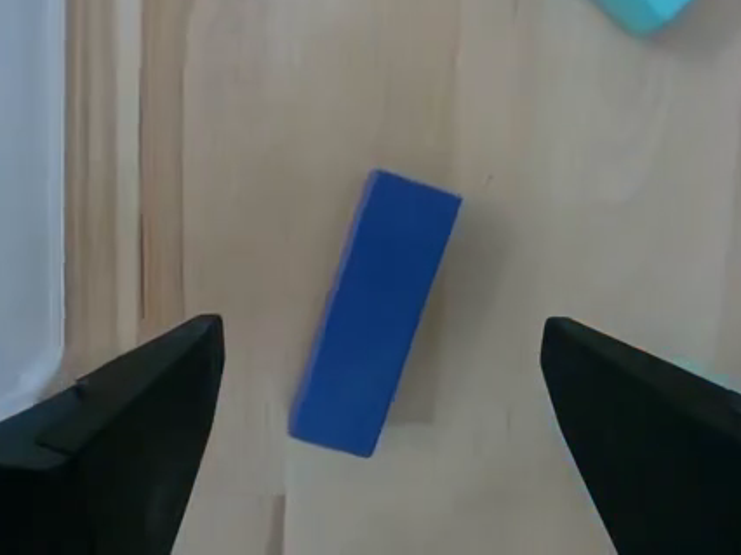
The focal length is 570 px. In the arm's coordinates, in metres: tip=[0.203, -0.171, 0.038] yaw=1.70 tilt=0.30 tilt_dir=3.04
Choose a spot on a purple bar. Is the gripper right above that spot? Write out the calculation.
Purple bar: pixel (376, 312)
Where the gripper would land: (369, 308)
Gap right in the picture ≈ 0.002 m
Gap up in the picture ≈ -0.001 m
Picture right, in the arm's axes = (cos(yaw), sin(yaw)) = (cos(1.70), sin(1.70)) = (-0.129, 0.992)
Picture up, in the arm's axes = (-sin(yaw), cos(yaw)) = (-0.992, -0.129)
Move = gap right × picture right + gap up × picture up = 0.002 × (-0.129, 0.992) + (-0.001) × (-0.992, -0.129) = (0.001, 0.002) m
Goal = tip + move = (0.203, -0.171) + (0.001, 0.002) = (0.204, -0.169) m
Distance to move = √(0.001² + 0.002²) = 0.002 m
Lined up (within 0.02 m)? 0.002 < 0.02, so yes
